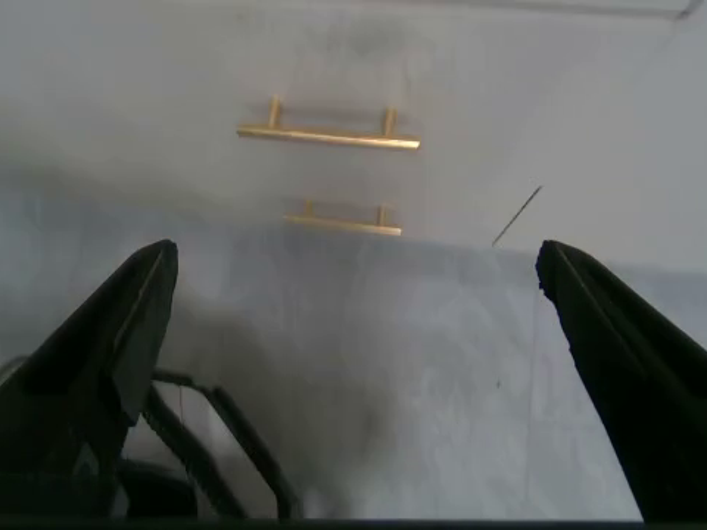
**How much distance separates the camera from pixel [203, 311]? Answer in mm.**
730 millimetres, roughly.

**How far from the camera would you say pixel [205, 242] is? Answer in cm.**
Its depth is about 75.2 centimetres.

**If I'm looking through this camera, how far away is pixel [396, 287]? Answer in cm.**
It's roughly 72.4 centimetres from the lens.

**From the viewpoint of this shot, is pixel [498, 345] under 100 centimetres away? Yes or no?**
Yes

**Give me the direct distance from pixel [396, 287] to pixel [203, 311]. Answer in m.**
Straight line: 0.297 metres.

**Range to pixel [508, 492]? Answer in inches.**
It's roughly 26.7 inches from the lens.

